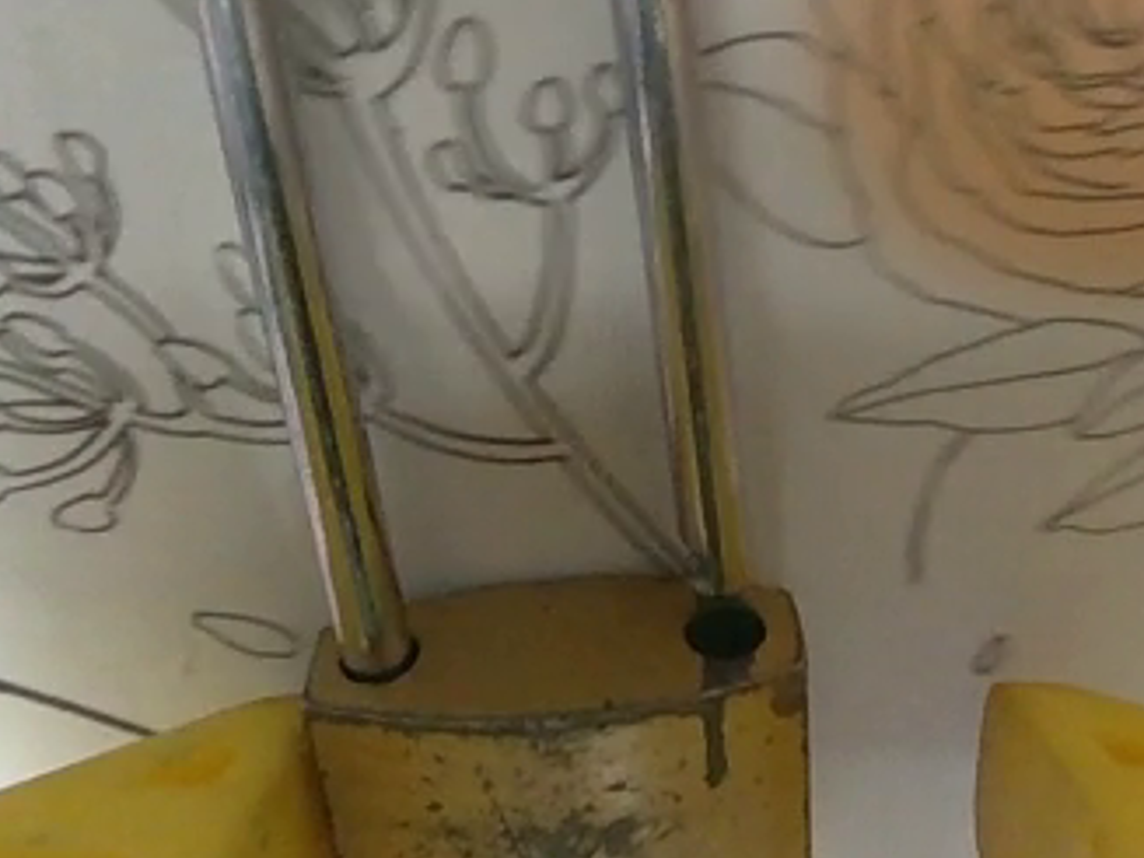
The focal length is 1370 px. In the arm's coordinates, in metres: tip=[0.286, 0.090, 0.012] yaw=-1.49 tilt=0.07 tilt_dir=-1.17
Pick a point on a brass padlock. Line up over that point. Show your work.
Brass padlock: pixel (565, 761)
Where the gripper would land: (667, 754)
Gap right in the image ≈ -0.007 m
Gap up in the image ≈ 0.010 m
Image right, in the arm's axes = (cos(yaw), sin(yaw)) = (cos(-1.49), sin(-1.49)) = (0.081, -0.997)
Image up, in the arm's axes = (-sin(yaw), cos(yaw)) = (0.997, 0.081)
Move = gap right * image right + gap up * image up = -0.007 * (0.081, -0.997) + 0.010 * (0.997, 0.081) = (0.009, 0.008) m
Goal = tip + move = (0.286, 0.090) + (0.009, 0.008) = (0.295, 0.098) m
Length of the move = sqrt(0.009^2 + 0.008^2) = 0.012 m
Lined up to begin with (within 0.02 m)? 0.012 < 0.02, so yes
